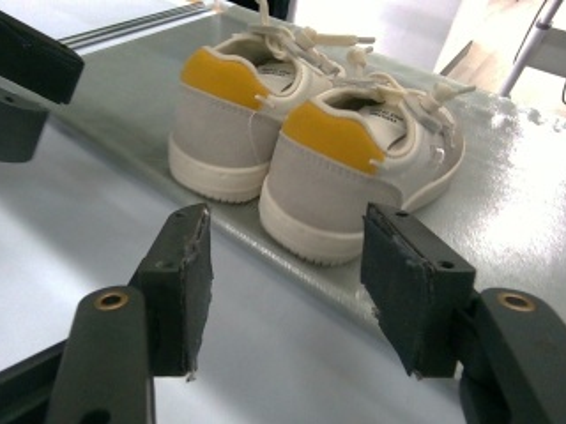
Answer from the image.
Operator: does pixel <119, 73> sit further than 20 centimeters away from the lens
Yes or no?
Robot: Yes
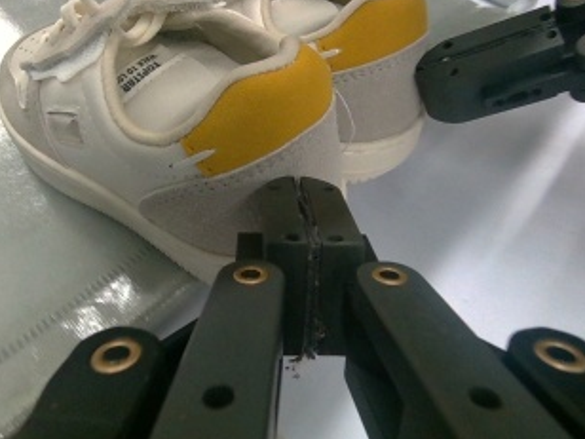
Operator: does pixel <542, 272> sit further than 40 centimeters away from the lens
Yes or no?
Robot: No
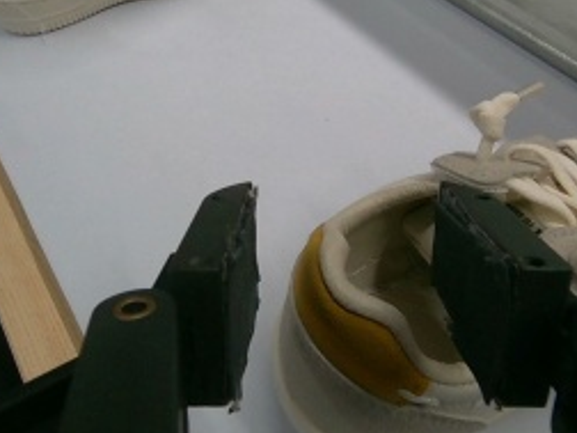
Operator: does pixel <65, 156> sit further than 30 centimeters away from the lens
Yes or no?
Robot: No
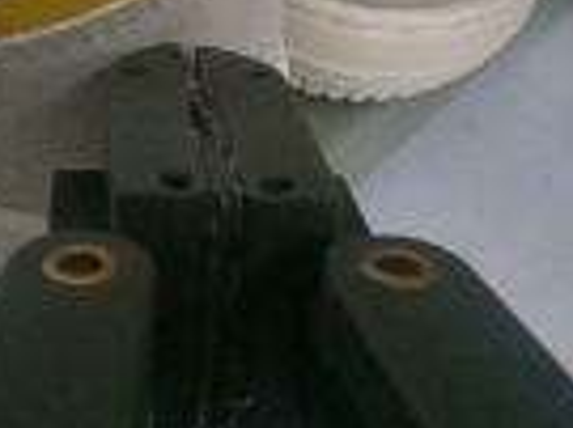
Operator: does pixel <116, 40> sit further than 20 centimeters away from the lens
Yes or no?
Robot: No
